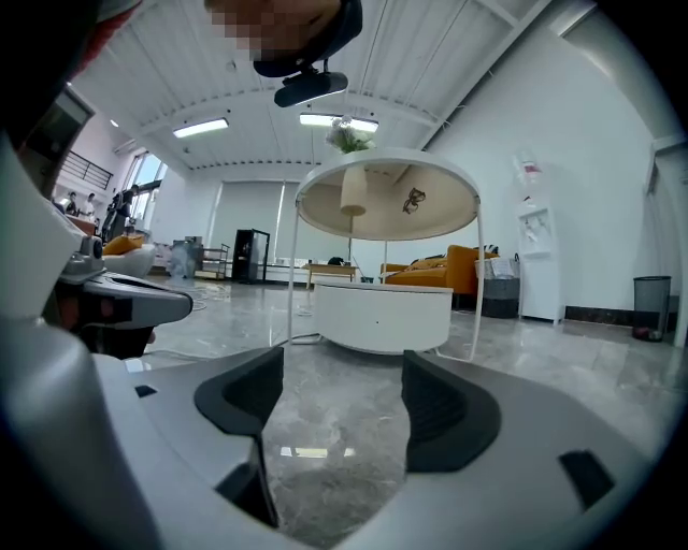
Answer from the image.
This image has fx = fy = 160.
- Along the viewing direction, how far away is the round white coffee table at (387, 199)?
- ~468 millimetres
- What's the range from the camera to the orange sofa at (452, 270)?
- ~1169 millimetres
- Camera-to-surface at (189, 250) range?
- ~2758 millimetres
